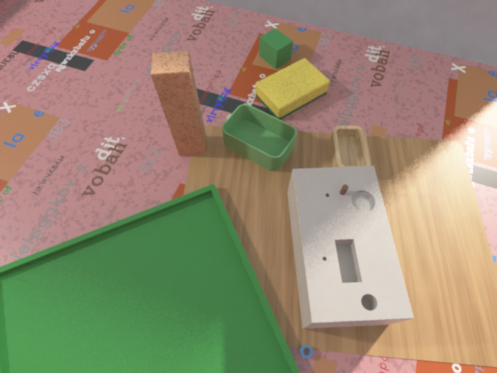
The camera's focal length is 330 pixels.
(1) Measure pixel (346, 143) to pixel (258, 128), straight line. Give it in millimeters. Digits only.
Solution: 141
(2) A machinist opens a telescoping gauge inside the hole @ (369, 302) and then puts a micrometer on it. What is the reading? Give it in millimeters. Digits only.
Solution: 17
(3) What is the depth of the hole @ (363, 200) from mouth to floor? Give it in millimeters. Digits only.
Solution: 4
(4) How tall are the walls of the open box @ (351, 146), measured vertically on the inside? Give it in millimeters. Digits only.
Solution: 19
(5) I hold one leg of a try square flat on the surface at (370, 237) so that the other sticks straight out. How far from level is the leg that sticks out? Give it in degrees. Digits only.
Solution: 90
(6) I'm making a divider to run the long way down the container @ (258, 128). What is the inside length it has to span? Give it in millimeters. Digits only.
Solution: 98
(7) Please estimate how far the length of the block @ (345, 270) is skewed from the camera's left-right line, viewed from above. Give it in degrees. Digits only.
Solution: 88
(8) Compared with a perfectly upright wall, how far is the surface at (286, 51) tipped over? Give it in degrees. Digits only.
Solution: 0
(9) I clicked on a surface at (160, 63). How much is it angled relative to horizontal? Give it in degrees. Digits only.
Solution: 0
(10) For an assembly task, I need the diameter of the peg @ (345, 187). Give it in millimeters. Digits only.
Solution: 7
